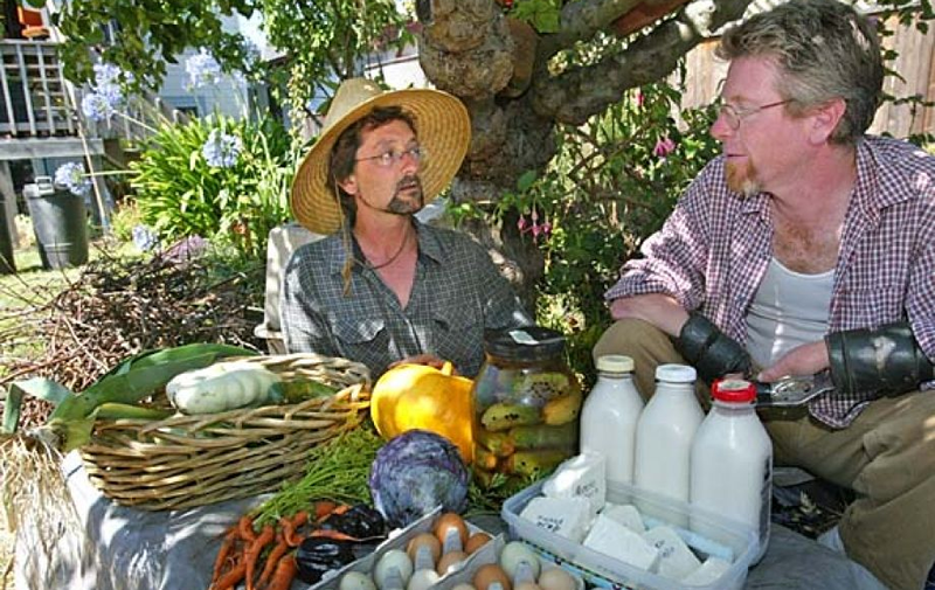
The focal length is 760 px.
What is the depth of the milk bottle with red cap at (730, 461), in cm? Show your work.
Opposite edges: (751, 382), (751, 566)
Real span ≈ 30.3 cm
Apparent span = 566 - 382 = 184 px
Depth = focal length * real span / apparent span = 760 * 30.3 / 184 = 125.2 cm
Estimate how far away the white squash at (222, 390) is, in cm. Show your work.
Opposite edges: (167, 398), (279, 376)
Real span ≈ 24.1 cm
Apparent span = sqrt((279 - 167)^2 + (398 - 376)^2) = 114 px
Depth = focal length * real span / apparent span = 760 * 24.1 / 114 = 160.7 cm
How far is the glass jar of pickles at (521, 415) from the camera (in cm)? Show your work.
Opposite edges: (523, 326), (523, 482)
Real span ≈ 30.2 cm
Apparent span = 482 - 326 = 156 px
Depth = focal length * real span / apparent span = 760 * 30.2 / 156 = 147.1 cm
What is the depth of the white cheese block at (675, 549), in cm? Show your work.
Opposite edges: (649, 528), (686, 578)
Real span ≈ 9.7 cm
Apparent span = sqrt((686 - 649)^2 + (578 - 528)^2) = 62 px
Depth = focal length * real span / apparent span = 760 * 9.7 / 62 = 118.9 cm
